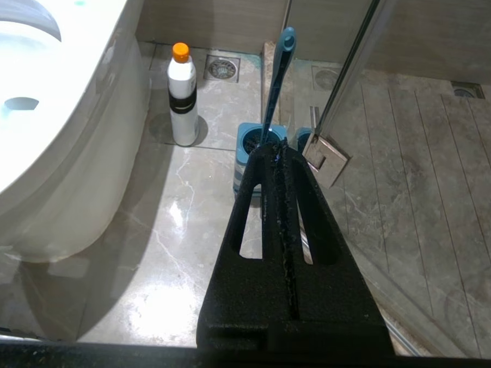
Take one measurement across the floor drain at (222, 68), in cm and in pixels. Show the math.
Physical span ≈ 8.4 cm
Edge pixels: (205, 66), (237, 70)
Span in the image = √((237 - 205)² + (70 - 66)²) = 32 px
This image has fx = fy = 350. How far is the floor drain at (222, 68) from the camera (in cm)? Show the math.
Distance = focal length × physical span / span in the image = 350 × 8.4 / 32 = 91.9 cm
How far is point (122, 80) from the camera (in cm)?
60.9
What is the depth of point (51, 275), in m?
0.640
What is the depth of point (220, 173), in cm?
77.2
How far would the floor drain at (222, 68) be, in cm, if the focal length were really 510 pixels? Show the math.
Distance = focal length × physical span / span in the image = 510 × 8.4 / 32 = 133.9 cm
